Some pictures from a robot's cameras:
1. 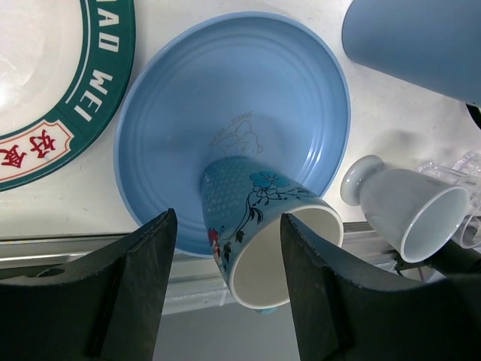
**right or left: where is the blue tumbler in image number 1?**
right

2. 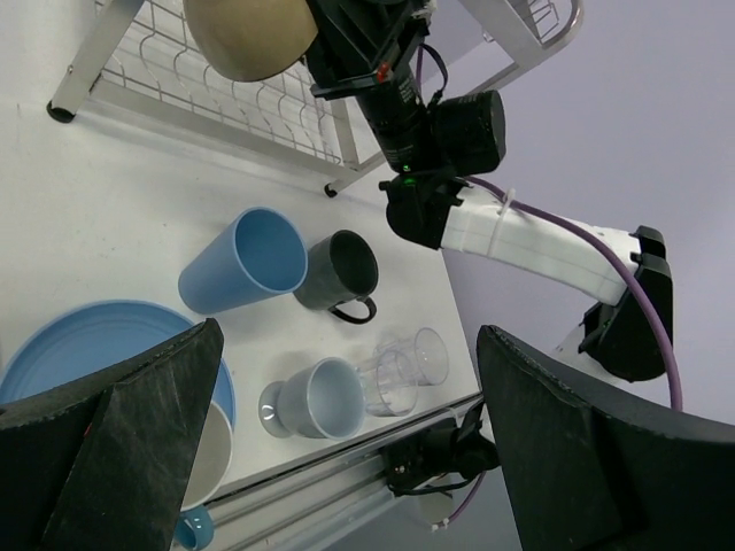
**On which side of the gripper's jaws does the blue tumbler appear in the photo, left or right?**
left

